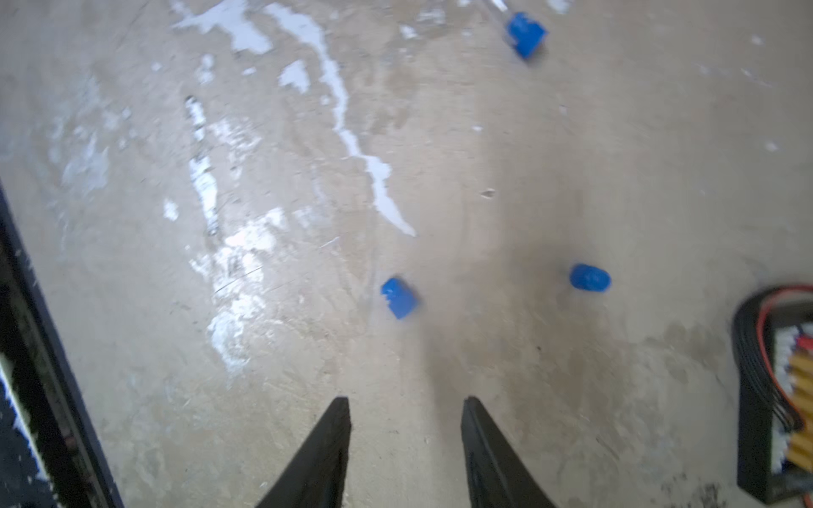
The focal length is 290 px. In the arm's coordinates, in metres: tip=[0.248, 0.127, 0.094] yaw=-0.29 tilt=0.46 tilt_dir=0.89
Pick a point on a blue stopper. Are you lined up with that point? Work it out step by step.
Blue stopper: pixel (402, 300)
Where the gripper would land: (381, 334)
Gap right in the image ≈ 0.011 m
Gap up in the image ≈ 0.022 m
Image right, in the arm's axes = (cos(yaw), sin(yaw)) = (cos(-0.29), sin(-0.29)) = (0.958, -0.286)
Image up, in the arm's axes = (-sin(yaw), cos(yaw)) = (0.286, 0.958)
Move = gap right × image right + gap up × image up = 0.011 × (0.958, -0.286) + 0.022 × (0.286, 0.958) = (0.017, 0.018) m
Target = tip + move = (0.248, 0.127) + (0.017, 0.018) = (0.265, 0.145) m
Length of the move = √(0.017² + 0.018²) = 0.025 m
Lined up (within 0.02 m)? 0.025 ≥ 0.02, so no
